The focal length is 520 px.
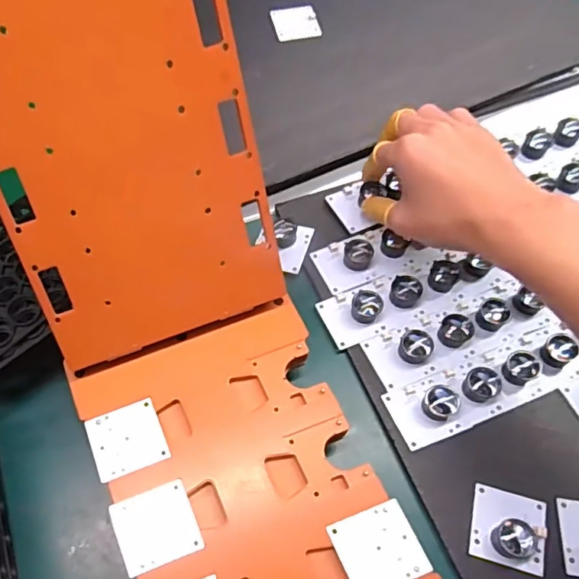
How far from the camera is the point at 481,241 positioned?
362mm

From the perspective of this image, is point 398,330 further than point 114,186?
Yes

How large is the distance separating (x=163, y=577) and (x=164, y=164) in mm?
248

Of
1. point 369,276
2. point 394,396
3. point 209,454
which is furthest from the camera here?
point 369,276

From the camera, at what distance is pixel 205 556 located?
288 mm

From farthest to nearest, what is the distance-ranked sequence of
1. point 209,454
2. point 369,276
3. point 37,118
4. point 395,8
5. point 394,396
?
point 395,8
point 369,276
point 394,396
point 209,454
point 37,118

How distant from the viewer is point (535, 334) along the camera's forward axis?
42.1cm

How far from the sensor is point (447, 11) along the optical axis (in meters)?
0.614

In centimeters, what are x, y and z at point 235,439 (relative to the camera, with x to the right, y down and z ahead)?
(-3.7, 10.0, 32.9)

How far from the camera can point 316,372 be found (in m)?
0.397

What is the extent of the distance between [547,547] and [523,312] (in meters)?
0.171

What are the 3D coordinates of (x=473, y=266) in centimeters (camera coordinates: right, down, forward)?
(13.9, -1.3, 44.7)

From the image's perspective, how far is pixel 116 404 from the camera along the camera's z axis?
1.088 feet

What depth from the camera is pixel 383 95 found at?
1.817 ft

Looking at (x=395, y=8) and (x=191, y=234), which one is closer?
(x=191, y=234)

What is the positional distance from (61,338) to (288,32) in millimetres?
412

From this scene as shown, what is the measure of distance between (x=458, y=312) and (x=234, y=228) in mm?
191

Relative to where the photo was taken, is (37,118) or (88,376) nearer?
(37,118)

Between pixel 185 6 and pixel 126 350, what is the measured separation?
206 mm

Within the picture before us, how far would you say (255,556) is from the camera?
0.292 meters

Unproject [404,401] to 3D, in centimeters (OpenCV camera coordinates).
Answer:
(7.9, 8.4, 38.4)

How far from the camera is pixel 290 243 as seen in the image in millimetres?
447

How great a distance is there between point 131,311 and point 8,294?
0.095 metres
